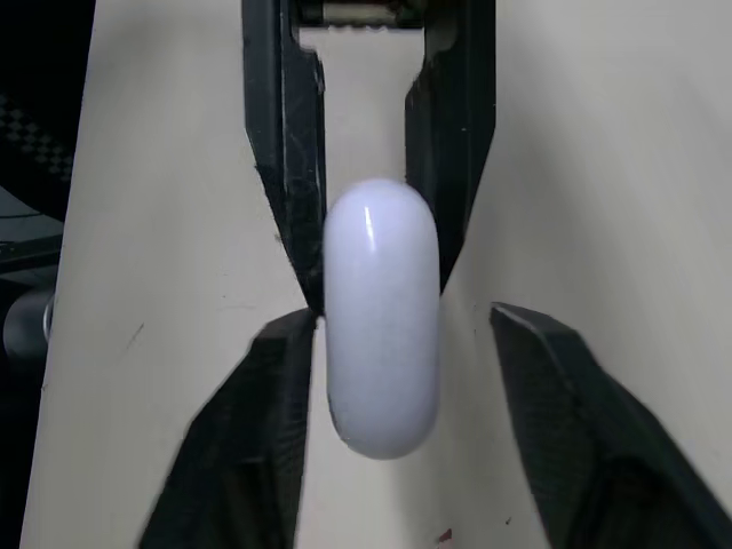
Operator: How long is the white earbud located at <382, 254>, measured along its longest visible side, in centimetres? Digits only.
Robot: 5.3
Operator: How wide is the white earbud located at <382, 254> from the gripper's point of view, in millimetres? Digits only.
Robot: 21
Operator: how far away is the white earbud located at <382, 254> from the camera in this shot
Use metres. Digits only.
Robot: 0.078
